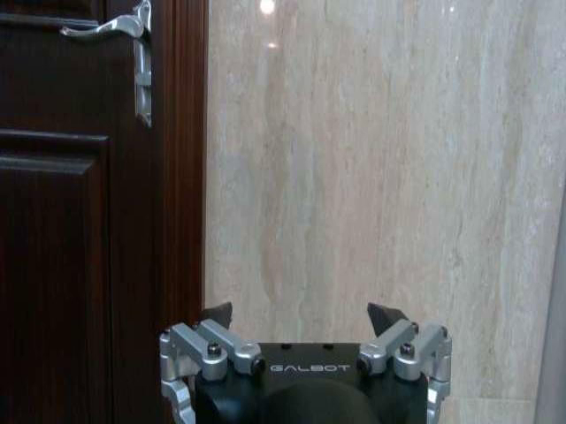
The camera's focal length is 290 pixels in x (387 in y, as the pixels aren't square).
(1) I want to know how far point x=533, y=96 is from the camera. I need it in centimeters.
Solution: Roughly 38.0 cm from the viewpoint.
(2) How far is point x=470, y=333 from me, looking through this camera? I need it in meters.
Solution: Around 0.408 m.
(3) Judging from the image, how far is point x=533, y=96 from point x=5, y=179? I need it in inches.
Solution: Roughly 31.7 in.
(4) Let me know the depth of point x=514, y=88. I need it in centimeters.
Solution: Somewhere near 37.8 cm.
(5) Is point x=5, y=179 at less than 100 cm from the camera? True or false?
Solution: True
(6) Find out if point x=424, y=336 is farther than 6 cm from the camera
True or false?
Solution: True
